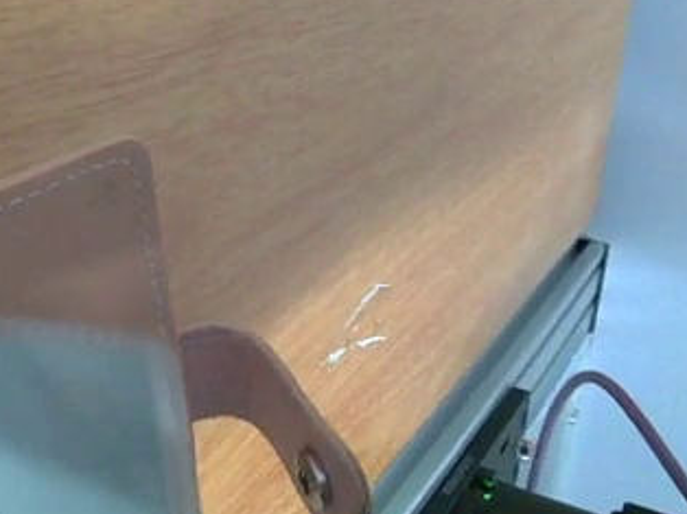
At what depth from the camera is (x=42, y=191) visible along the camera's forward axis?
0.386 ft

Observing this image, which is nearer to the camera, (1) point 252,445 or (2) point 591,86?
(1) point 252,445

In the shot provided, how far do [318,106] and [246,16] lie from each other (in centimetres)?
4.3

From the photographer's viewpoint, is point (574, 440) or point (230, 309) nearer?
point (230, 309)

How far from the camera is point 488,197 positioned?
1.246ft

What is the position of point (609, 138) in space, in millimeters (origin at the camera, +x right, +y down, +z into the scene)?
(169, -76, 593)

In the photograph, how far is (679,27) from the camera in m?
0.589

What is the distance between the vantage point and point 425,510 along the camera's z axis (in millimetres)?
379

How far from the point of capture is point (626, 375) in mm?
704

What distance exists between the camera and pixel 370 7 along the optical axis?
235 mm

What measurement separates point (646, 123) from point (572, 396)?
0.224 metres

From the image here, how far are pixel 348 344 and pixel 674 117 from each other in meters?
0.417

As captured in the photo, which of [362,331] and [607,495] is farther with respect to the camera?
[607,495]

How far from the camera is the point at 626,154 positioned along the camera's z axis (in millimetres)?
636

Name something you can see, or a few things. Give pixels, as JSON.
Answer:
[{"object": "snap strap", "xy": [270, 427]}]

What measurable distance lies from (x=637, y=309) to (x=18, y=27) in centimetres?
61.8

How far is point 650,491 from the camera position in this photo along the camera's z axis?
72.9cm

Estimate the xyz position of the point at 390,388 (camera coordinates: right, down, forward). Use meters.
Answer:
(0.016, 0.049, 0.323)
